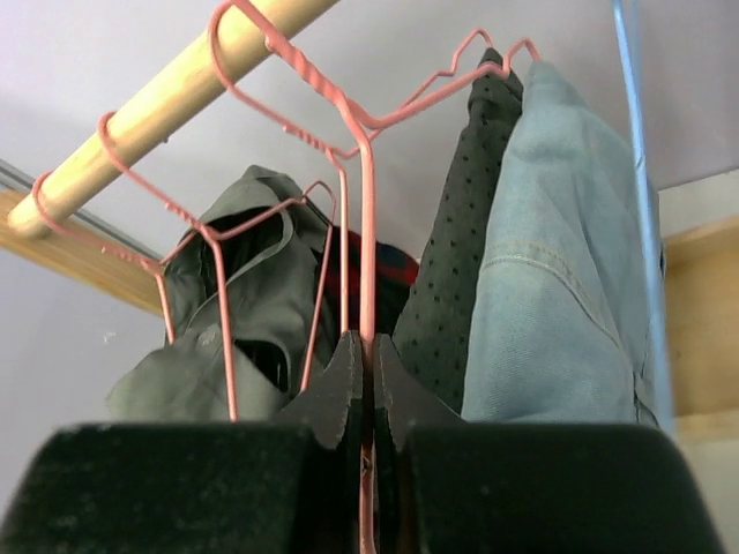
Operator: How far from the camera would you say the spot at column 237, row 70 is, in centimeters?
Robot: roughly 24 cm
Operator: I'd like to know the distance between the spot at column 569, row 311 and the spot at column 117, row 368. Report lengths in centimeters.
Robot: roughly 91 cm
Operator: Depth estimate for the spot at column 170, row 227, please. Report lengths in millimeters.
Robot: roughly 894 mm
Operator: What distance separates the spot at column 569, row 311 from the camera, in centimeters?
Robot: roughly 24 cm
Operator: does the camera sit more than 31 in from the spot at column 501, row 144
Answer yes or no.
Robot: no
